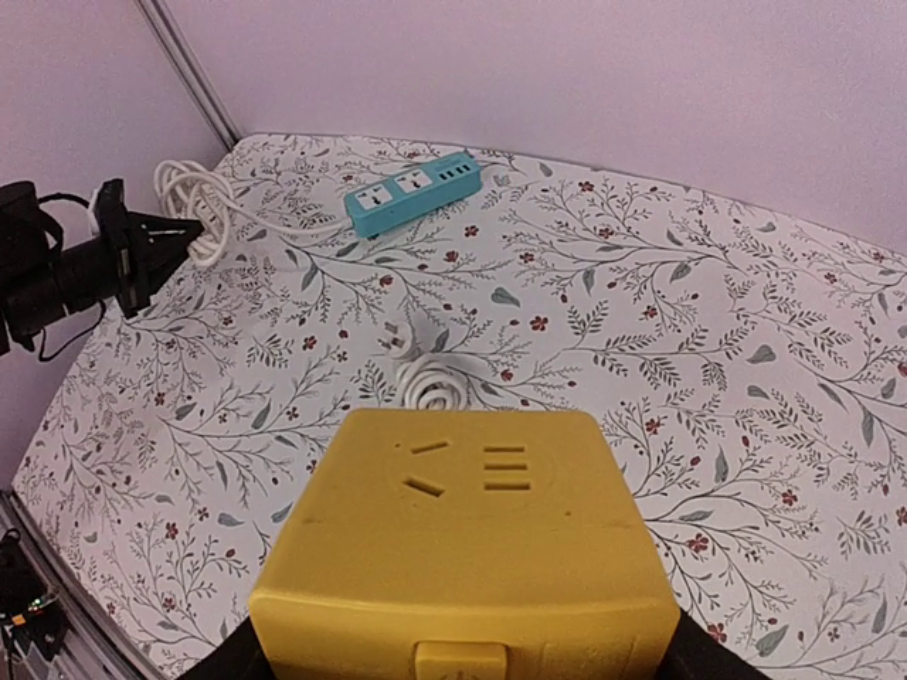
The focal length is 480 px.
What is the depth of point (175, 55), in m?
0.601
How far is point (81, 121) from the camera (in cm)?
51.2
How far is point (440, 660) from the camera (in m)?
0.053
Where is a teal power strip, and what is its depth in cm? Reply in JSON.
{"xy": [404, 197], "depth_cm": 52.0}
